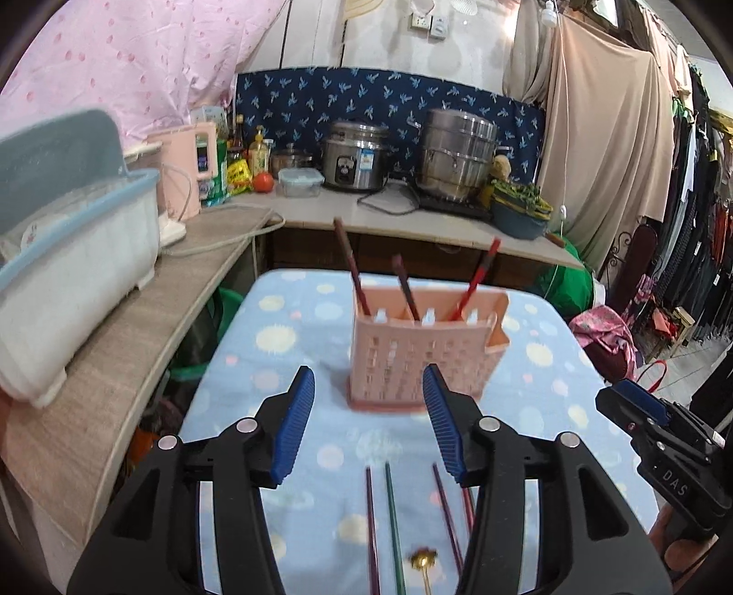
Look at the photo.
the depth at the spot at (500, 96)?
0.942 m

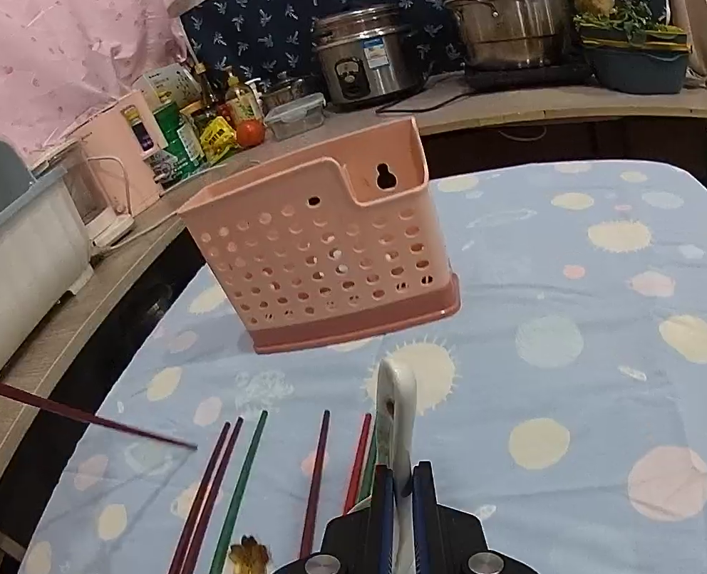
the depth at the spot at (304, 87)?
1.183 m

